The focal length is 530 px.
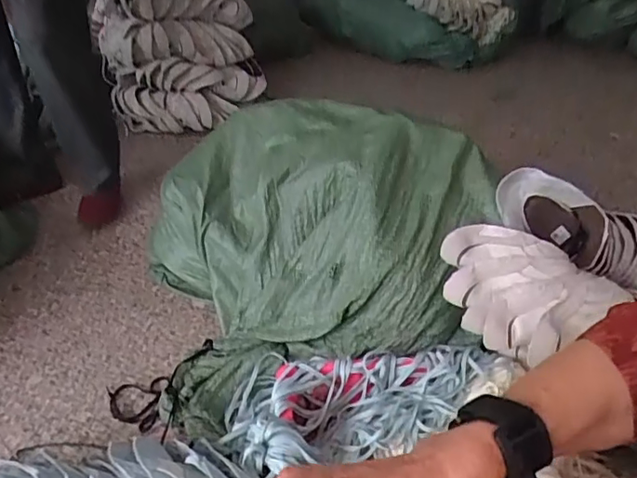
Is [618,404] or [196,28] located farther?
[196,28]

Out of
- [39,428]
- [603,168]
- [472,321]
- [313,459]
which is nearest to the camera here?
[313,459]

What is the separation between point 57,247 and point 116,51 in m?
0.77

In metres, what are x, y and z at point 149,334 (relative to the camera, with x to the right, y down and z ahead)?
(-0.336, 0.189, 1.060)

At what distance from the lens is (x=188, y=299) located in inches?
44.27

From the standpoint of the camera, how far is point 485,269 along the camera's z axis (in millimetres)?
792

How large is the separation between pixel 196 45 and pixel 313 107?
83.9 cm

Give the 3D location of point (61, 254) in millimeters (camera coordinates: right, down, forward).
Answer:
(-615, 37, 1281)

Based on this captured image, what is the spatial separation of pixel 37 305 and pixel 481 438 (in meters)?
1.08

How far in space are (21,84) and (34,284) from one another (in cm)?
64.5

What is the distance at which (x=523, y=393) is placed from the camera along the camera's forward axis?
1.085ft

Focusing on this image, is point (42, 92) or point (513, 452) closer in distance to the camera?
point (513, 452)

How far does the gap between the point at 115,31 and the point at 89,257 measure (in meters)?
0.82

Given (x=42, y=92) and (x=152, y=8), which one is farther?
(x=152, y=8)

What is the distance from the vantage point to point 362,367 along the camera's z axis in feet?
2.76

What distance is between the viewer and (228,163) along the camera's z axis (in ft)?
3.52

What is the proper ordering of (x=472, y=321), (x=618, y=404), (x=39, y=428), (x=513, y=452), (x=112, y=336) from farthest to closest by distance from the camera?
1. (x=112, y=336)
2. (x=39, y=428)
3. (x=472, y=321)
4. (x=618, y=404)
5. (x=513, y=452)

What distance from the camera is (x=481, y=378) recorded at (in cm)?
80.9

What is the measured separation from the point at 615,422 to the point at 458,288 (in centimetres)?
47.0

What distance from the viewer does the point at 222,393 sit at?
0.91m

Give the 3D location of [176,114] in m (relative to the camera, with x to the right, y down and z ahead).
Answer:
(-0.459, -0.401, 1.725)

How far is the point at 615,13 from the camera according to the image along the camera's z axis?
3.668ft

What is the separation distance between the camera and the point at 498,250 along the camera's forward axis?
799 mm
